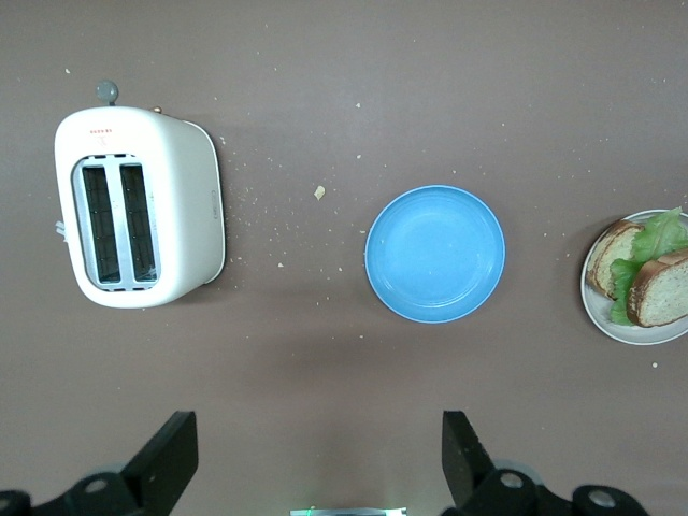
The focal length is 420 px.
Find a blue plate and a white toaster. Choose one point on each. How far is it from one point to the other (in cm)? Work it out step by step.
Blue plate: at (435, 252), depth ≈ 60.6 cm
White toaster: at (137, 169), depth ≈ 46.5 cm
Offset across the image ≈ 37.6 cm
Depth offset = 60.6 - 46.5 = 14.1 cm
Total distance = √(offset across the image² + depth offset²) = √(37.6² + 14.1²) = 40.2 cm
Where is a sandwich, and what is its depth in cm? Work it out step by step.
Position in the image: (639, 260)
Edges: (636, 223), (636, 325)
Size in pixels = 325 - 223 = 102 px
True size ≈ 13.8 cm
Depth = focal length · true size / size in pixels = 420 · 13.8 / 102 = 56.8 cm
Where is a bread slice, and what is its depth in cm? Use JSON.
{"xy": [658, 296], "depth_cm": 53.5}
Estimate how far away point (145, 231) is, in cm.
48.8
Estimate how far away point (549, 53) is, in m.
0.56
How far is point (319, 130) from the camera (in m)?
0.58
